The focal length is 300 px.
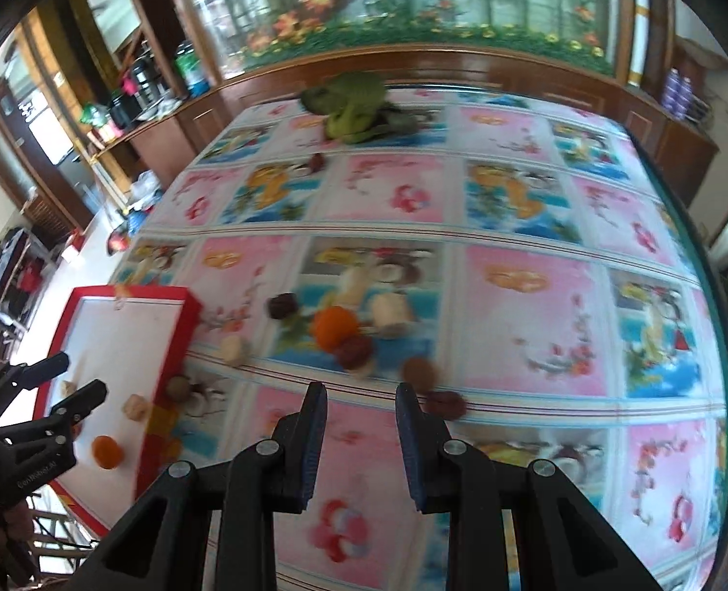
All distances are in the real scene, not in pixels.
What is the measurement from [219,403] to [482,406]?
7.81 inches

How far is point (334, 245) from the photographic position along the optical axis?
0.28 meters

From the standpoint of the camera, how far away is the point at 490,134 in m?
0.35

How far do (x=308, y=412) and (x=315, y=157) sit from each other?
0.34 meters

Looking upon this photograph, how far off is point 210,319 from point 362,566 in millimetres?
242

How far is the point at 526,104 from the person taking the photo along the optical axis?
1.235 ft

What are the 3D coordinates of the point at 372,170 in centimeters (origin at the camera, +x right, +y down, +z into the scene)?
(1.0, -14.8, 33.6)

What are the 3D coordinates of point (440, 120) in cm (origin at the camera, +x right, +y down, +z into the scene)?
(11.3, -26.2, 38.4)

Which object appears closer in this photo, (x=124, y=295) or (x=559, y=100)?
(x=124, y=295)

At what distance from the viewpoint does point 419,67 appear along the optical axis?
2.998 ft

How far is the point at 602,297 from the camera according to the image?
20.4 centimetres

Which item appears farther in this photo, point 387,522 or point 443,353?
point 443,353

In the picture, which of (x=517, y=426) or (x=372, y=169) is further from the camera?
(x=372, y=169)

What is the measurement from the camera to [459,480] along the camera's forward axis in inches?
2.38

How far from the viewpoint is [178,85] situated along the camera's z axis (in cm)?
98.9

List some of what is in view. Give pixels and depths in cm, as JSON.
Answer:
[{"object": "patterned tabletop", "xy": [524, 295], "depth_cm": 21.9}]

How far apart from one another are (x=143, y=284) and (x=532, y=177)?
0.49m

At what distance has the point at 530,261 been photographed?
0.23 meters
